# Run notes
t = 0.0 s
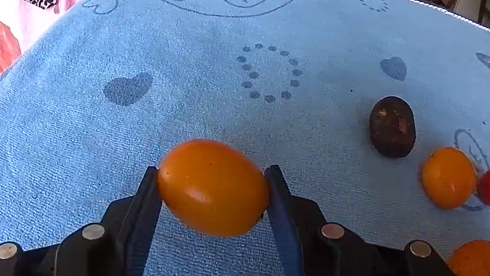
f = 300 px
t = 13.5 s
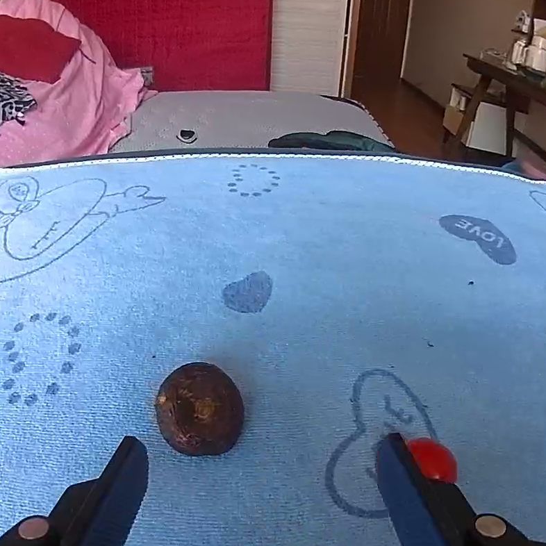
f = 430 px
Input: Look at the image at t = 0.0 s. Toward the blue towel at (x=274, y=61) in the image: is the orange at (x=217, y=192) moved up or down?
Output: Up.
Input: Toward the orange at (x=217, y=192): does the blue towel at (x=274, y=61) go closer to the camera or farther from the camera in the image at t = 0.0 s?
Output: Closer.
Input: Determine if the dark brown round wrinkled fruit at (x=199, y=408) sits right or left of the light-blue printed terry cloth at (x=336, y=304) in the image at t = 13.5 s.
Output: Left.
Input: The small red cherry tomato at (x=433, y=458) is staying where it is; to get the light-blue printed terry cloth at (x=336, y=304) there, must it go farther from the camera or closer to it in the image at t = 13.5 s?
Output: Closer.
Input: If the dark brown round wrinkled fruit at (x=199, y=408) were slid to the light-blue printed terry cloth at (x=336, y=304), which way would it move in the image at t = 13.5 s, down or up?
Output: Up.
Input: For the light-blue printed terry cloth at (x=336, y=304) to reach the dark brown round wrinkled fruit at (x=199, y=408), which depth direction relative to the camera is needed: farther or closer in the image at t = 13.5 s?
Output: Closer.
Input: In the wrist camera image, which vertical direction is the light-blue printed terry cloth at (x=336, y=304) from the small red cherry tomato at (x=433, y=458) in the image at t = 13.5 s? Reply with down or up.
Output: Up.
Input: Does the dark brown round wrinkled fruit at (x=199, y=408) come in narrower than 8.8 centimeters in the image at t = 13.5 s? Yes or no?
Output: Yes.
